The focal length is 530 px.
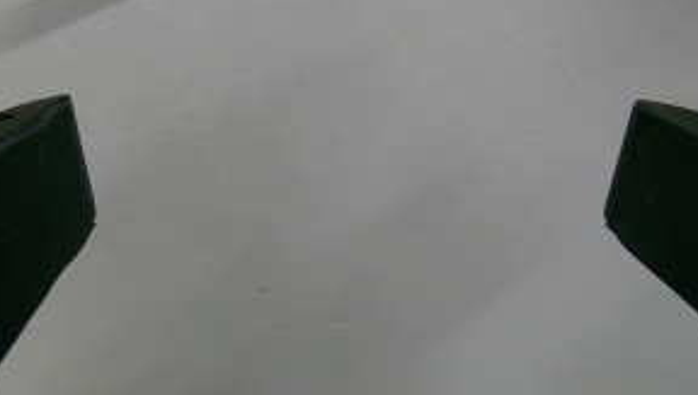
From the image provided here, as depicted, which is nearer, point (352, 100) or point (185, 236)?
point (185, 236)

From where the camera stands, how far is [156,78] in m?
0.202

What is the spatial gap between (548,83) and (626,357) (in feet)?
0.335

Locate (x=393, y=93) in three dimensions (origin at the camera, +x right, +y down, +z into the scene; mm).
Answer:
(17, -40, 202)

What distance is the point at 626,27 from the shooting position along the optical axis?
0.222 m

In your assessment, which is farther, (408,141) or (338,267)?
(408,141)

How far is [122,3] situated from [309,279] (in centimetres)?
15.0

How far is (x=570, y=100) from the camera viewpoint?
204 mm

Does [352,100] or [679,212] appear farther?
[352,100]

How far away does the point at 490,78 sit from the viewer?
20.8 centimetres

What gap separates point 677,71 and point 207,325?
20.2 centimetres

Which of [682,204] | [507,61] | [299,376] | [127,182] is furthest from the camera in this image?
[507,61]

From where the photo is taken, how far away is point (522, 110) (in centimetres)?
20.1

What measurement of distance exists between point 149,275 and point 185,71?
8.4 centimetres

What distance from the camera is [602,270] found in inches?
6.84

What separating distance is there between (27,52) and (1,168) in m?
0.176

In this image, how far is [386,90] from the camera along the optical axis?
203mm

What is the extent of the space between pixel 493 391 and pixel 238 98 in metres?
0.133

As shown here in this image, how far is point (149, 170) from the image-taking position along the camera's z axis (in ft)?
0.601

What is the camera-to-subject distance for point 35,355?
15.4cm

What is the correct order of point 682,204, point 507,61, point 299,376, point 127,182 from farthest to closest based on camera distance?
1. point 507,61
2. point 127,182
3. point 299,376
4. point 682,204

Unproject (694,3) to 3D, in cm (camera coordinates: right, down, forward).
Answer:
(14.9, -8.4, 22.9)

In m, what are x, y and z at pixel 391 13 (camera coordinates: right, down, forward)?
(0.018, -0.079, 0.222)
